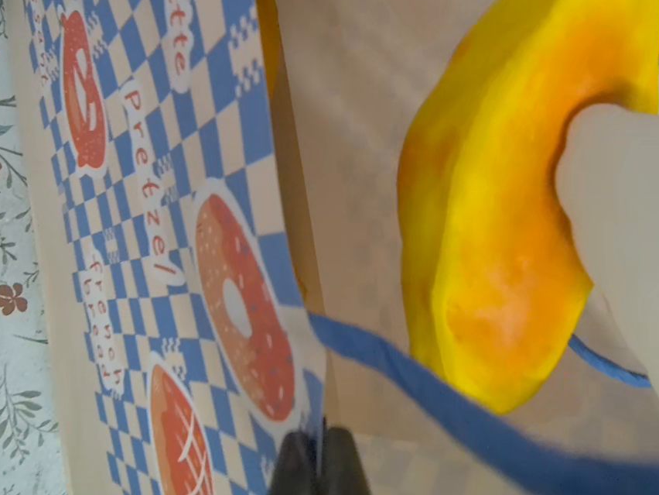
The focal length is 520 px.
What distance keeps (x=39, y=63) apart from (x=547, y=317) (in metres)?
0.219

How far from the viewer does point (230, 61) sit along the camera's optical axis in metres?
0.085

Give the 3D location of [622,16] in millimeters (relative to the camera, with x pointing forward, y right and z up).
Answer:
(127, 75, 56)

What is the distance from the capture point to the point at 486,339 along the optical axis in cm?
13.9

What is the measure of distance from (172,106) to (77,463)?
0.866 feet

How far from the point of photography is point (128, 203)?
15.1cm

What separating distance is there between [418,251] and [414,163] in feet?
0.072

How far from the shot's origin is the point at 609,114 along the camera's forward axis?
0.134 meters

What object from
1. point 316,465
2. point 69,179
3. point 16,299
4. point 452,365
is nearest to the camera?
point 316,465

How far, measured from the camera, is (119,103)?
138 mm

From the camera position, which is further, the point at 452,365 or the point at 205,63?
the point at 452,365

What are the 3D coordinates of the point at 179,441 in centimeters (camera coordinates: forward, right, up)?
(15.7, -4.3, -5.0)

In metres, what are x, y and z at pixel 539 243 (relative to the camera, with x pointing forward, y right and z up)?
(0.138, 0.055, 0.002)

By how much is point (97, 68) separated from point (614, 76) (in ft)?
0.476

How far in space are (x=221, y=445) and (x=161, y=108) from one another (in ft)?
0.248

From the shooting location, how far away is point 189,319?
0.432ft

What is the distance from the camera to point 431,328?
0.448 ft

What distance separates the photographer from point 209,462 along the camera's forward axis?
5.54 inches

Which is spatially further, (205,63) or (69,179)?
(69,179)

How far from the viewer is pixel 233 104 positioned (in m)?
0.088

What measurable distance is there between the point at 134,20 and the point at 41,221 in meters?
0.210

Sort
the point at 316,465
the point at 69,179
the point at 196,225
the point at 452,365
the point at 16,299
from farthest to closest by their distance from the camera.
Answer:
1. the point at 16,299
2. the point at 69,179
3. the point at 452,365
4. the point at 196,225
5. the point at 316,465

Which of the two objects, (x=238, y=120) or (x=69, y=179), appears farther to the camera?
(x=69, y=179)
